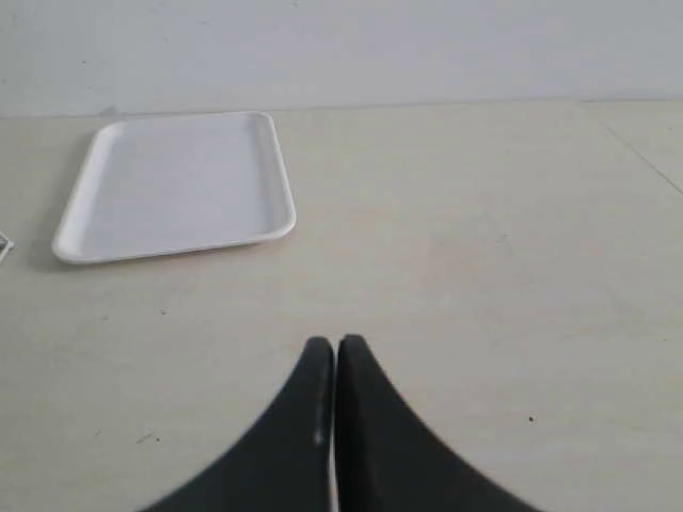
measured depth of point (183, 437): 29.7 centimetres
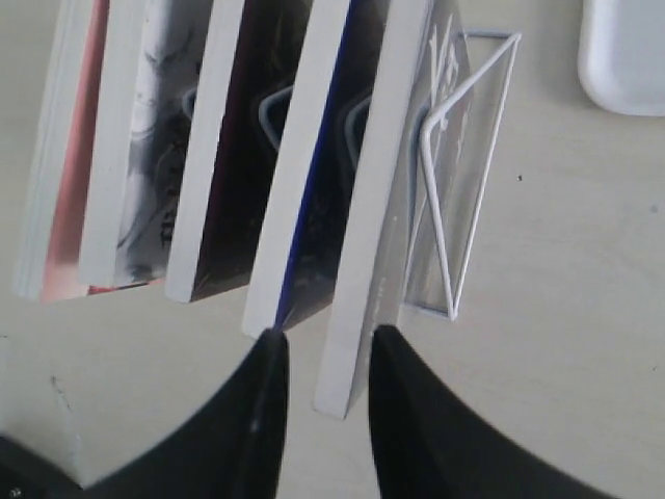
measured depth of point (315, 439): 38.6 centimetres
